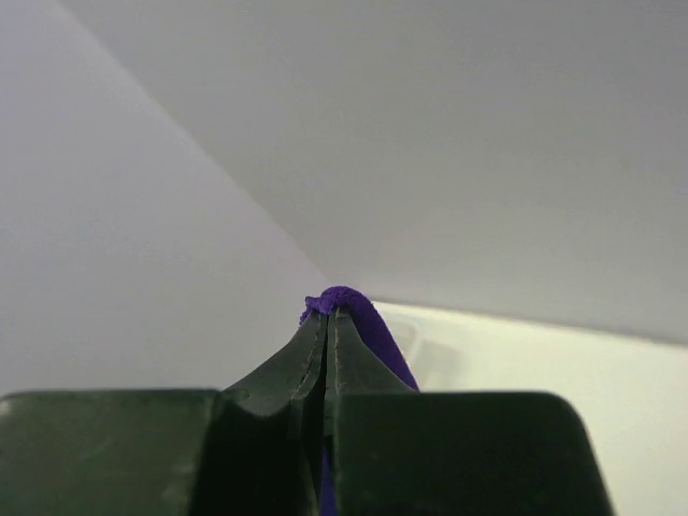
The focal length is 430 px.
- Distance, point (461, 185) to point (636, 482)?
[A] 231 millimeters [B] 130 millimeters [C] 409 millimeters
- C
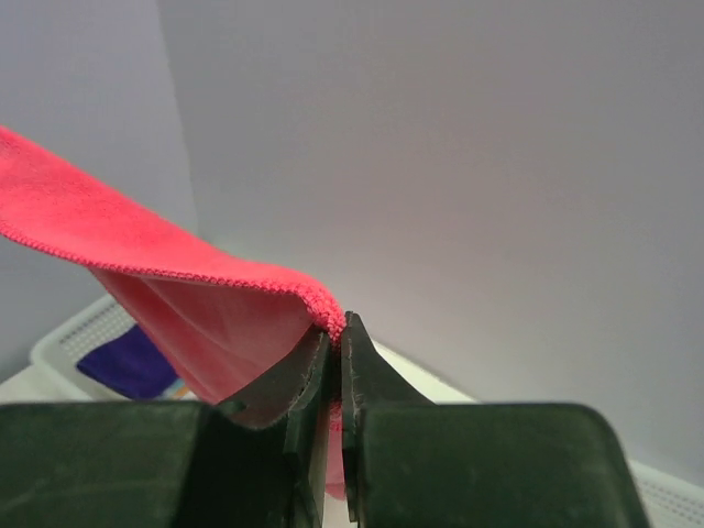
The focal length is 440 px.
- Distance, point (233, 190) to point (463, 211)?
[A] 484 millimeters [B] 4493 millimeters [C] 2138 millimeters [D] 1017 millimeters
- A
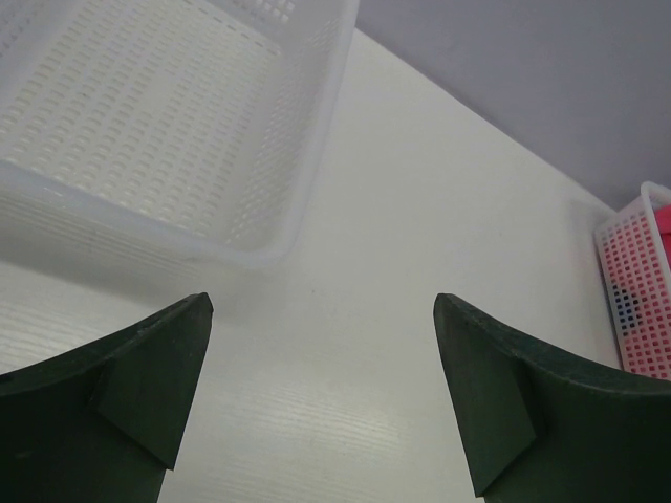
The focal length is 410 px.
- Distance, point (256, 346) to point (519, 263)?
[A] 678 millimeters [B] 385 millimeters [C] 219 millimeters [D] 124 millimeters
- B
